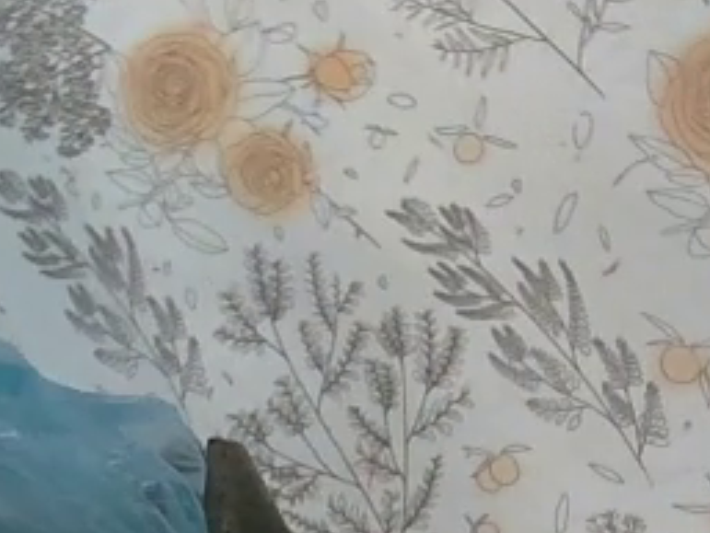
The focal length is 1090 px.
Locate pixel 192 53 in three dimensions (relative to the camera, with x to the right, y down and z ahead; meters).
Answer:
(-0.054, -0.070, 0.360)

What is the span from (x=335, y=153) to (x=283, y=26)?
0.04 m

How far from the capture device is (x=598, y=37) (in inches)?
13.21

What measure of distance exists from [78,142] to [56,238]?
0.112 feet

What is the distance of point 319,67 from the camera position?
0.35 m

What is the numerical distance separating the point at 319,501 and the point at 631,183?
137mm

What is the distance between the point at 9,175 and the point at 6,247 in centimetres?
2.5

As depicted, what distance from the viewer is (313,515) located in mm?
350

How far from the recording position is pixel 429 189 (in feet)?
1.13

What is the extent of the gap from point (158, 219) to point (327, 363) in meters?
0.07

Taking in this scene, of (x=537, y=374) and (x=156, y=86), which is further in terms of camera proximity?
(x=156, y=86)

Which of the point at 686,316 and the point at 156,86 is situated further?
the point at 156,86

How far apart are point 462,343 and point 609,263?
4.9 centimetres

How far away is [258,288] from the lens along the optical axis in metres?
0.35

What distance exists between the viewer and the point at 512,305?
33.9cm

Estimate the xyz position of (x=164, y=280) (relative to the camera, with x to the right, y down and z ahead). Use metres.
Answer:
(-0.064, 0.005, 0.361)

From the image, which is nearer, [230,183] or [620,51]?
[620,51]

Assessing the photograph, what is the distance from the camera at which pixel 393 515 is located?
0.35 m

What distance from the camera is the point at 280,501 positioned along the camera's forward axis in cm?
35.3

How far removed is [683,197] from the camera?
1.085 ft

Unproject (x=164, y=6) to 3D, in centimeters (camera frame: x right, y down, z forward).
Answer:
(-6.4, -8.6, 36.2)
